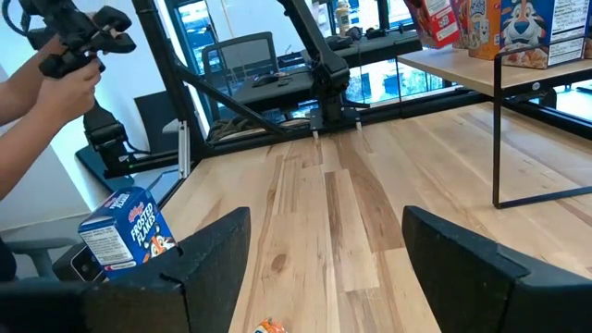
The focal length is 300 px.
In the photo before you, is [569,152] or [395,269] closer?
[395,269]

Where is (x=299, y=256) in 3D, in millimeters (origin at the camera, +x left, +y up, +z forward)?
(3, -109, 365)

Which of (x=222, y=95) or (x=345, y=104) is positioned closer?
(x=222, y=95)

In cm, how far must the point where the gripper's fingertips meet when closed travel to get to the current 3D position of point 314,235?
29.6

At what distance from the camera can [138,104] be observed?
11.522ft

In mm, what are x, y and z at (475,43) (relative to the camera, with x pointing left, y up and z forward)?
(-264, 187, 452)

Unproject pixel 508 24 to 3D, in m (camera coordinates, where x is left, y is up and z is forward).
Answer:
(-0.248, 0.171, 0.357)

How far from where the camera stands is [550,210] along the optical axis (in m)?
0.339

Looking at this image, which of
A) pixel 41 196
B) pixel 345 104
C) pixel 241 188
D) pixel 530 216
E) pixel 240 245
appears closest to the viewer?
pixel 240 245

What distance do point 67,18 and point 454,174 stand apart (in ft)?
1.977

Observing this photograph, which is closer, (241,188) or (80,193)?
(241,188)

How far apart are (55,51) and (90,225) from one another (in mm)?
300

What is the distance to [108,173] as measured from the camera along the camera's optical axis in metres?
0.827

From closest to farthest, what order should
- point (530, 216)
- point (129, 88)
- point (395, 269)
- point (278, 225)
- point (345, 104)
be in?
point (395, 269), point (530, 216), point (278, 225), point (345, 104), point (129, 88)

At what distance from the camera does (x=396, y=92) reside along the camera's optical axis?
34.70 inches

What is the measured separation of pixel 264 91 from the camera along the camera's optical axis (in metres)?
1.171

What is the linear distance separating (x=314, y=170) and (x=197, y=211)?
226 millimetres

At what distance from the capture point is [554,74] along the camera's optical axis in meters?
0.305

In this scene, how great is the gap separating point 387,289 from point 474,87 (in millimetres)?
254

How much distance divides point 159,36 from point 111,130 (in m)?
0.279

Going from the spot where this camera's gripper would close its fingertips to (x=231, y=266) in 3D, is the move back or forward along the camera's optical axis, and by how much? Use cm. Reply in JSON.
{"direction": "back", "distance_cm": 2.4}

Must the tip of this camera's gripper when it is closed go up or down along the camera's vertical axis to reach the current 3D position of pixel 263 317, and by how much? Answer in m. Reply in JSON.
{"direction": "down", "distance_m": 0.131}

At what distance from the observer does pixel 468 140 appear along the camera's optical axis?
549 mm

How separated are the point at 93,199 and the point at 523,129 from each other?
131.88 inches

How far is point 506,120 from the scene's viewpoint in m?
0.588

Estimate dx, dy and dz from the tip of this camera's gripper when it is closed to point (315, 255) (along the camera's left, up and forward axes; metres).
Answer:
(-0.006, -0.088, 0.251)

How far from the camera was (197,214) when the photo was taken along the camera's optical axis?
52.3cm
